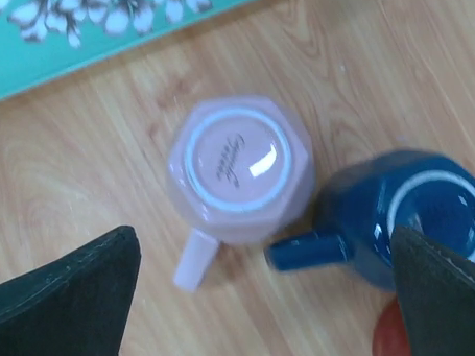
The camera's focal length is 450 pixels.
Right or left — which way should the gripper go to line up with the handle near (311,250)?
Answer:
Right.
Image question: is the handle up or down from the pink mug?
Answer:
Down.
